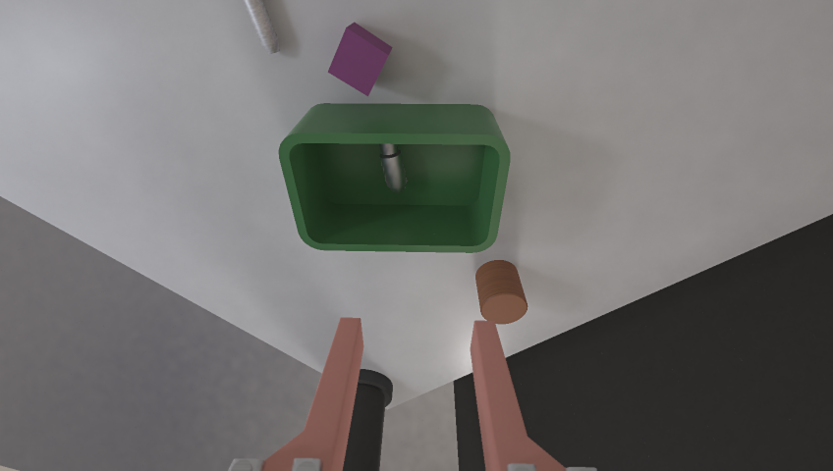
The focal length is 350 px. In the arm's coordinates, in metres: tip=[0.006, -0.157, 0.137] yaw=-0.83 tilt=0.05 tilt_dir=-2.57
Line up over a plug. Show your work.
Plug: pixel (393, 167)
Going straight down, the gripper lands at: (423, 133)
Offset right in the image ≈ -0.024 m
Offset up in the image ≈ -0.022 m
Image right, in the arm's axes = (cos(yaw), sin(yaw)) = (cos(-0.83), sin(-0.83)) = (0.675, -0.738)
Image up, in the arm's axes = (-sin(yaw), cos(yaw)) = (0.738, 0.675)
Move = offset right × image right + offset up × image up = -0.024 × (0.675, -0.738) + (-0.022) × (0.738, 0.675) = (-0.032, 0.003) m
New position = tip + move = (0.006, -0.157) + (-0.032, 0.003) = (-0.026, -0.154) m
Length of the move = √((-0.032)² + 0.003²) = 0.032 m
Lined up before moving (within 0.02 m)? 0.032 ≥ 0.02, so no
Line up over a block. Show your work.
Block: pixel (360, 58)
Going straight down, the gripper lands at: (423, 133)
Offset right in the image ≈ -0.043 m
Offset up in the image ≈ 0.061 m
Image right, in the arm's axes = (cos(yaw), sin(yaw)) = (cos(-0.83), sin(-0.83)) = (0.675, -0.738)
Image up, in the arm's axes = (-sin(yaw), cos(yaw)) = (0.738, 0.675)
Move = offset right × image right + offset up × image up = -0.043 × (0.675, -0.738) + 0.061 × (0.738, 0.675) = (0.016, 0.073) m
New position = tip + move = (0.006, -0.157) + (0.016, 0.073) = (0.022, -0.084) m
Length of the move = √(0.016² + 0.073²) = 0.075 m
Lined up before moving (within 0.02 m)? 0.075 ≥ 0.02, so no
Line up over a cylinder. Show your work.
Cylinder: pixel (500, 292)
Going straight down, the gripper lands at: (423, 133)
Offset right in the image ≈ 0.078 m
Offset up in the image ≈ -0.139 m
Image right, in the arm's axes = (cos(yaw), sin(yaw)) = (cos(-0.83), sin(-0.83)) = (0.675, -0.738)
Image up, in the arm's axes = (-sin(yaw), cos(yaw)) = (0.738, 0.675)
Move = offset right × image right + offset up × image up = 0.078 × (0.675, -0.738) + (-0.139) × (0.738, 0.675) = (-0.050, -0.151) m
New position = tip + move = (0.006, -0.157) + (-0.050, -0.151) = (-0.044, -0.308) m
Length of the move = √((-0.050)² + (-0.151)²) = 0.159 m
Lined up before moving (within 0.02 m)? 0.159 ≥ 0.02, so no
